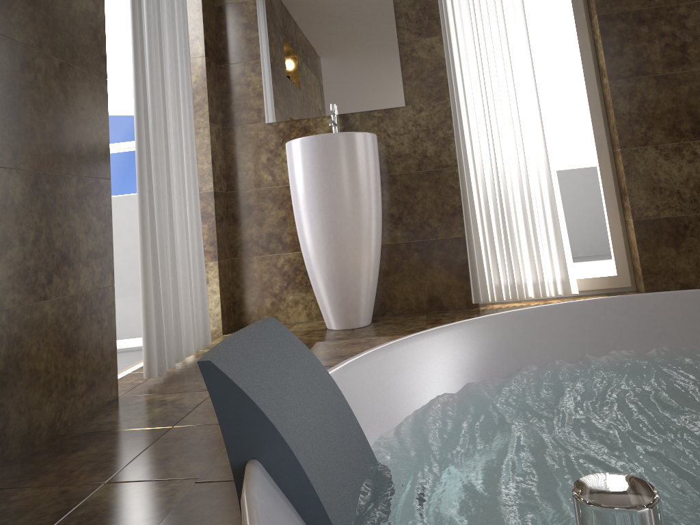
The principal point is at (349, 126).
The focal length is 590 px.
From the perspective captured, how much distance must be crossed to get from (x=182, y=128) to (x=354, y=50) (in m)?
1.06

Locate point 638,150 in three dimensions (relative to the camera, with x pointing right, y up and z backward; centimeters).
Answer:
(145, -12, -298)

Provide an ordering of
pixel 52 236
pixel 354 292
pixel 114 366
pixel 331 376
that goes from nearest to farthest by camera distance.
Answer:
pixel 331 376 < pixel 52 236 < pixel 114 366 < pixel 354 292

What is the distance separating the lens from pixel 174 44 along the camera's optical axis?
264 centimetres

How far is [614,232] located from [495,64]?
3.46 feet

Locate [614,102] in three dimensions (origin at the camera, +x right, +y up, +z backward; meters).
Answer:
(1.35, 0.13, -3.03)

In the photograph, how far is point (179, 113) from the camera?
8.49 feet

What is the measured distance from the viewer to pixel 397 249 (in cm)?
306

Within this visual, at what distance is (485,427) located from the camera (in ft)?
3.62

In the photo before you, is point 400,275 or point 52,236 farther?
point 400,275

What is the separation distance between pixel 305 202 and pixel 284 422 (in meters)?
1.98

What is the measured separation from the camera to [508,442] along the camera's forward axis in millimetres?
1007

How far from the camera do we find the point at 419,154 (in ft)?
10.2

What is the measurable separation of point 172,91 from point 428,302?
163cm

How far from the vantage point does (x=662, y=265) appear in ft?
9.47

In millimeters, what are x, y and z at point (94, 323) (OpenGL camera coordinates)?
(-797, -615, -1845)

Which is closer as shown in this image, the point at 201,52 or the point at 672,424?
the point at 672,424

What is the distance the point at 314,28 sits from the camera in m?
3.29

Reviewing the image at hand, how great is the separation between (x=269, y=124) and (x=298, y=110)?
178 mm

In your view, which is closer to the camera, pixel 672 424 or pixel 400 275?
pixel 672 424

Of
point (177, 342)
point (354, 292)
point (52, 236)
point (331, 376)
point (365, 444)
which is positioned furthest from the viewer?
point (354, 292)

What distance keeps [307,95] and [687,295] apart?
82.1 inches

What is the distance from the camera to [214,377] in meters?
0.75
